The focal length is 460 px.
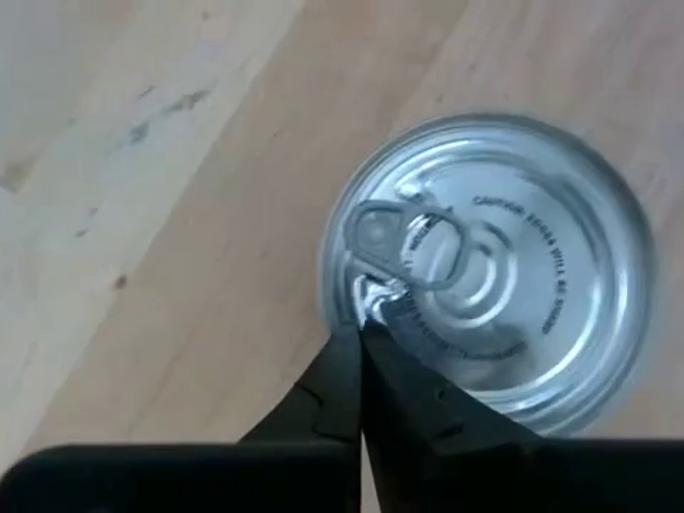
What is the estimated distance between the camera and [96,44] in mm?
148

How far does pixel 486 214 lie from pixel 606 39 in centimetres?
8.7

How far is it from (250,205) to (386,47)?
0.232 feet

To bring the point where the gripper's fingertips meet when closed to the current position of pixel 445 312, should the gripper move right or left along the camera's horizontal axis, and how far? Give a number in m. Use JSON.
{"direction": "right", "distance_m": 0.025}

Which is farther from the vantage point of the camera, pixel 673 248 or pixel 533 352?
pixel 673 248

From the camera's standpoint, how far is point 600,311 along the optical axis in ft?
0.42

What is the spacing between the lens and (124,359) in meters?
0.14

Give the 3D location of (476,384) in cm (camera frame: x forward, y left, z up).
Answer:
(12.5, -3.6, -3.4)

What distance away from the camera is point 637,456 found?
36 mm

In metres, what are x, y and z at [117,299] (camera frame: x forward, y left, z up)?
(0.143, 0.072, -0.014)

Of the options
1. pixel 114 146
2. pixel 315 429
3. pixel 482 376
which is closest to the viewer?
pixel 315 429

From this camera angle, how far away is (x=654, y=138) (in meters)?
0.16

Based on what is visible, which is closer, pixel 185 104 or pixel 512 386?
pixel 512 386

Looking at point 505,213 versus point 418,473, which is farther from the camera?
point 505,213

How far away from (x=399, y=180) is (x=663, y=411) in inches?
4.55

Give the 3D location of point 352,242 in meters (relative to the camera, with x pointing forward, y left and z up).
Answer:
(0.128, -0.003, 0.004)

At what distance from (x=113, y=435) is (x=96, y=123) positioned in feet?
0.33

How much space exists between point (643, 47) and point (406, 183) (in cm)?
10.5

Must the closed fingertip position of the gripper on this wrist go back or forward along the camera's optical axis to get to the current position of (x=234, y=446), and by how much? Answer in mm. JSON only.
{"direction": "back", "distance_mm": 75}

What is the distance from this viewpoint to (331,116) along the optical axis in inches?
6.03

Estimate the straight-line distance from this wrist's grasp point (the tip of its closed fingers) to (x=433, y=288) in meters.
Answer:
0.03

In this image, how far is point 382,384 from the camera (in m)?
0.08

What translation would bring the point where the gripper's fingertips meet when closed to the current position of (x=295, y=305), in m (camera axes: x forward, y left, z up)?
(0.038, 0.018, 0.004)

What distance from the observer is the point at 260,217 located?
14.9cm

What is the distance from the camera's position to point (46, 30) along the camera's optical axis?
147 millimetres

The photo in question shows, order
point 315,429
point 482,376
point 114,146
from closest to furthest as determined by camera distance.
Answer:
point 315,429 < point 482,376 < point 114,146

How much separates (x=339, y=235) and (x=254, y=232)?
33 mm
